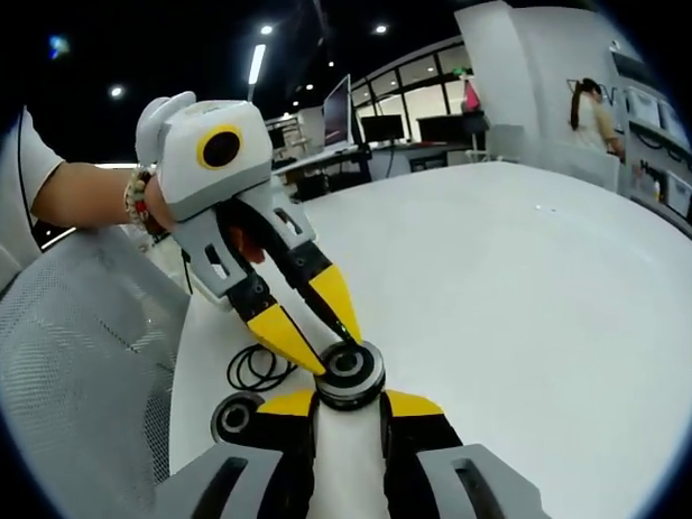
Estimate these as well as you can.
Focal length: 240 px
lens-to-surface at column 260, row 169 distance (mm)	138
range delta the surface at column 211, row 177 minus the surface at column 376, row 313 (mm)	-78
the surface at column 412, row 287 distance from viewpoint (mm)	210
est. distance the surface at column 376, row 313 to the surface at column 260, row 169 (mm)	139
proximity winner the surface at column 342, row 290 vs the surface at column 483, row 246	surface at column 342, row 290
